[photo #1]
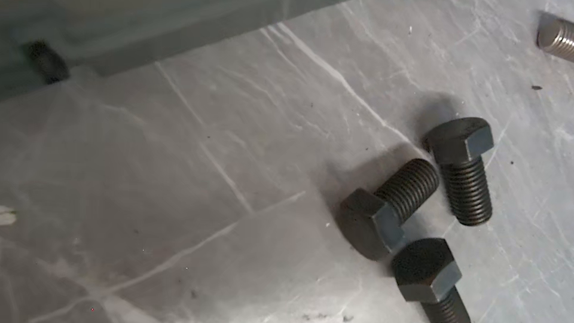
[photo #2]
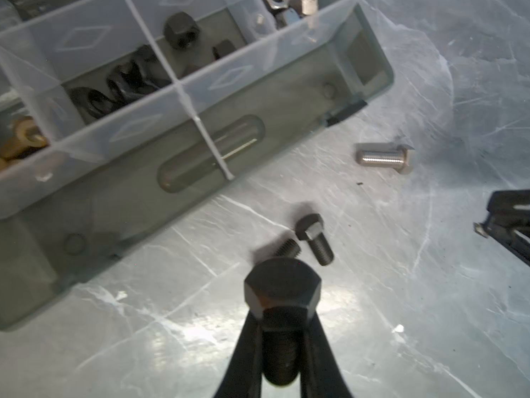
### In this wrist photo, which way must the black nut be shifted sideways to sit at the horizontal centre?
right

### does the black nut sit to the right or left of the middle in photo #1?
right

